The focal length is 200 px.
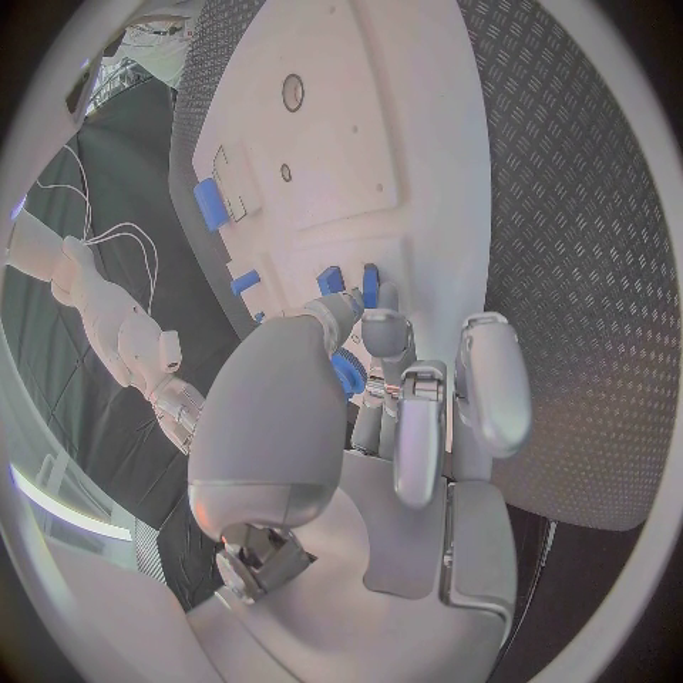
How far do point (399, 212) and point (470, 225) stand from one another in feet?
0.142

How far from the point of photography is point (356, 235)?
13.3 centimetres

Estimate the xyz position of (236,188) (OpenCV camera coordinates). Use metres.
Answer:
(-0.115, -0.134, 0.164)

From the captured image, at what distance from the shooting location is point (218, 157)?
152 mm

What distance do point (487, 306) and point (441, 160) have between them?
3.16 inches

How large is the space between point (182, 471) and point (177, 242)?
1043mm

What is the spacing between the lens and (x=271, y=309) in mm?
287

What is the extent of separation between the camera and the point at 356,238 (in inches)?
5.29

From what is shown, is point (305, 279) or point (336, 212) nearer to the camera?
point (336, 212)

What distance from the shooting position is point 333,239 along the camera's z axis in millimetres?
148

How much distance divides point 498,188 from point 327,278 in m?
0.127

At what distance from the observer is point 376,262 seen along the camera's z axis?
5.26 inches

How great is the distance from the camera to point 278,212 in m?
0.171

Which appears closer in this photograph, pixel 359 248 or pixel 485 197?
pixel 485 197

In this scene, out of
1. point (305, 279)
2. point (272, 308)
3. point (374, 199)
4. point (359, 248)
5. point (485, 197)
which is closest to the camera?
point (485, 197)

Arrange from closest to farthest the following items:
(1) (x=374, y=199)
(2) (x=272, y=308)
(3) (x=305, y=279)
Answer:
(1) (x=374, y=199) < (3) (x=305, y=279) < (2) (x=272, y=308)

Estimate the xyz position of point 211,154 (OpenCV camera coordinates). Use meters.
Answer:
(-0.191, -0.219, 0.187)

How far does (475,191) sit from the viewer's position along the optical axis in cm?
7.5

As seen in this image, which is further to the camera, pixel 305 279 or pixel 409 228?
pixel 305 279

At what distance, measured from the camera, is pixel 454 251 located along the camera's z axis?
0.100 metres

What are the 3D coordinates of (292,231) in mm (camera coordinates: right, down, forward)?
(-50, -88, 172)

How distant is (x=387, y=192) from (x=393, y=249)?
31mm

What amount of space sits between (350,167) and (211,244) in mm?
435
